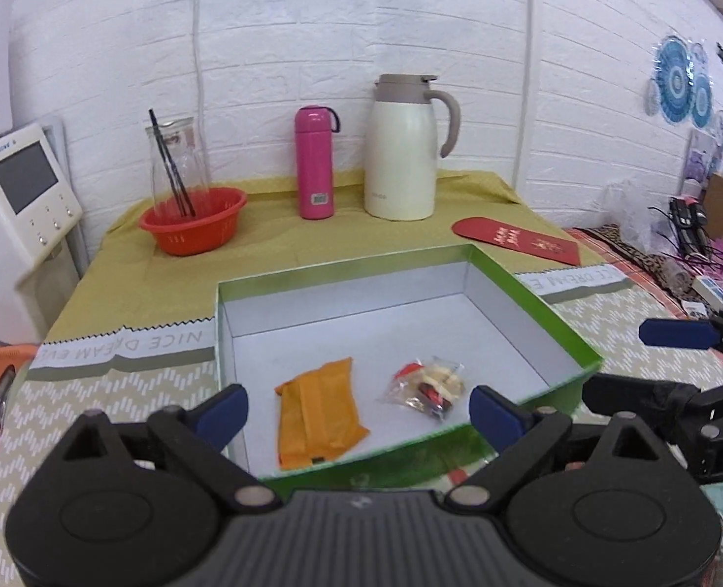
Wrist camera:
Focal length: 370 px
Does the orange packet at (321, 413) lie farther from the camera than the green box at (522, 293)? Reply YES or NO.
=> NO
From this vantage point, how far off is the pink flask at (314, 162)? Roughly is fine.
=> 589 mm
Relative to the camera, is the red basket at (193, 224) farther off than the cream jug at (405, 147)? Reply YES or NO.
=> NO
Please tell me the depth of the red envelope at (515, 241) as seen from the camera. Roughly is fine.
=> 569 mm
Need the closer of the spot at (164, 60) and the spot at (456, 176) to the camera.
=> the spot at (164, 60)
Which of the spot at (493, 350) and the spot at (617, 468) is at the front, depth-wise?
=> the spot at (617, 468)
From where the camera stands, is the spot at (404, 15) or the spot at (157, 361) closer?
=> the spot at (157, 361)
How far from the cream jug at (405, 147) is the green box at (522, 293)? Roughly is fine.
=> 351 mm
